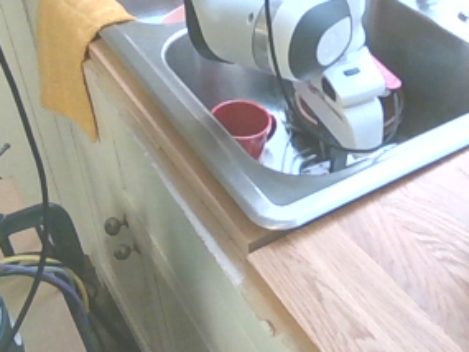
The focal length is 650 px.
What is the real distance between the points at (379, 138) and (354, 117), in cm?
4.9
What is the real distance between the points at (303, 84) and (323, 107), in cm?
6.4
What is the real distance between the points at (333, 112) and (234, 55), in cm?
17.3
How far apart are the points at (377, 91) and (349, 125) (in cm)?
5.3
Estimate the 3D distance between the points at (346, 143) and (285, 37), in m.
0.20
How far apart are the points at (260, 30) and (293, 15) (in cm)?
3.9
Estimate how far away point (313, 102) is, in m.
0.89
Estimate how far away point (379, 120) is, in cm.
78.1
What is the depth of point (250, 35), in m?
0.69
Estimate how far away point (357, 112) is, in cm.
77.0
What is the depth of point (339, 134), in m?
0.82
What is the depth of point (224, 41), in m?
0.71
